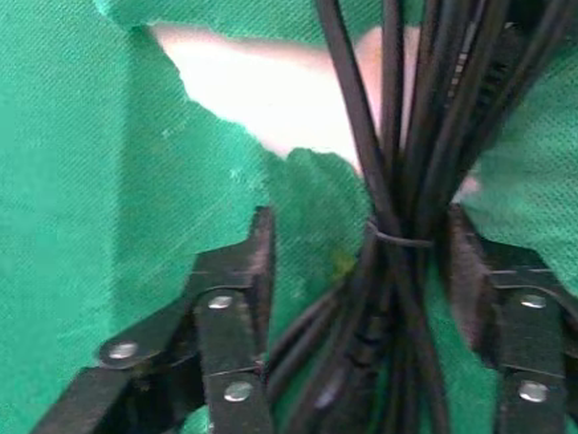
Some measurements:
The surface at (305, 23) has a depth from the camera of 16 cm.
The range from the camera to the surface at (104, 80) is 18 cm.
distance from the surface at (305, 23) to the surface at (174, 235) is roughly 8 cm
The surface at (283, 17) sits 16 cm from the camera.
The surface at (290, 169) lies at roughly 17 cm from the camera.
